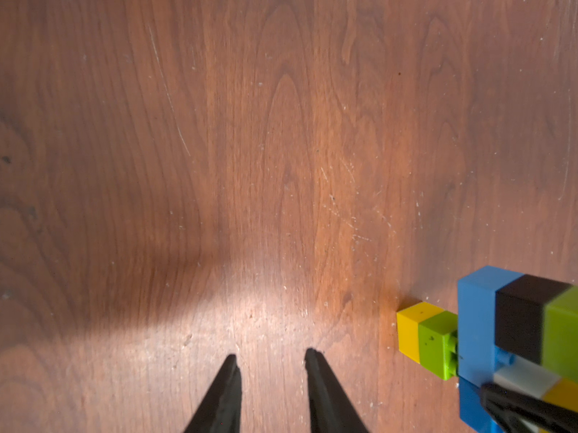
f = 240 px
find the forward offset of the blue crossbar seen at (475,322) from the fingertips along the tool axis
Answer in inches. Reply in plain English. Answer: Along the gripper's pointing direction, the blue crossbar seen at (475,322) lies ahead of the fingertips by 1.6 inches.
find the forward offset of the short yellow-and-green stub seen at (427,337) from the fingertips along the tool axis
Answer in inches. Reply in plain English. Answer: Along the gripper's pointing direction, the short yellow-and-green stub seen at (427,337) lies ahead of the fingertips by 2.2 inches.
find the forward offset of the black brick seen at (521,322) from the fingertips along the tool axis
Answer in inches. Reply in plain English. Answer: Along the gripper's pointing direction, the black brick seen at (521,322) lies ahead of the fingertips by 1.1 inches.
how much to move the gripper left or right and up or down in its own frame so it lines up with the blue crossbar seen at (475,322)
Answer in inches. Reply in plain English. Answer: The alignment correction needed for the blue crossbar seen at (475,322) in gripper coordinates is 4.6 inches right and 1.2 inches down.
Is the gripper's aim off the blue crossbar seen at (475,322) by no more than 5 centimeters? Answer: no
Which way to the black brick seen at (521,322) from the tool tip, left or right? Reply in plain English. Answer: Relative to the end effector, the black brick seen at (521,322) falls on the right.
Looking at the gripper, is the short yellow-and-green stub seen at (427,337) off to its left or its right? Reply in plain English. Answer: Horizontally, the short yellow-and-green stub seen at (427,337) is offset from the gripper to the right.
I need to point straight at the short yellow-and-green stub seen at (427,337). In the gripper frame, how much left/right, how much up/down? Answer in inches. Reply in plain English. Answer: The alignment correction needed for the short yellow-and-green stub seen at (427,337) in the tool frame is 4.2 inches right and 2.4 inches down.
